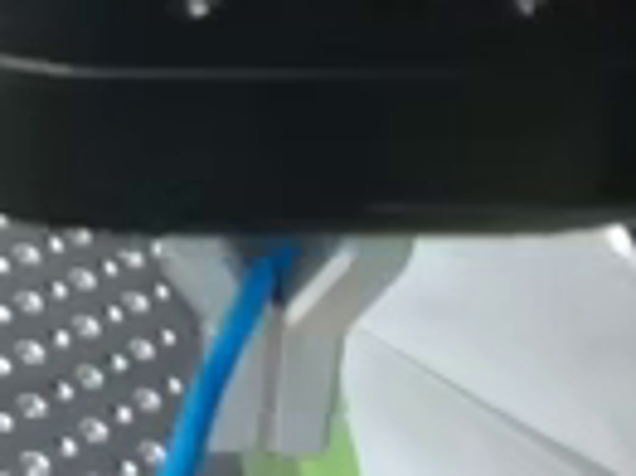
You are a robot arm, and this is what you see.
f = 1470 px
<question>So how far away from us is point [560, 381] in this picture (mm)? Just the number.</question>
<answer>634</answer>
<question>what depth is point [385, 303] at
(in mm) Just the number.</question>
<answer>568</answer>
<question>Estimate, in the real 3D scene, the distance from point [89, 289] to point [385, 303]. (in mm) Just the number.</question>
<answer>160</answer>
<question>How distant is point [152, 357] from point [385, 361] (mm)? Just the number.</question>
<answer>121</answer>
<question>Is point [89, 289] more remote from the camera than point [419, 279]? Write 1 for yes and 0 for no.</question>
<answer>0</answer>
<question>Depth estimate for point [152, 357], please. (in mm) Just the number.</question>
<answer>438</answer>
<question>Looking at this photo, is point [385, 361] or point [434, 279] farther from where the picture was taken?</question>
<answer>point [434, 279]</answer>
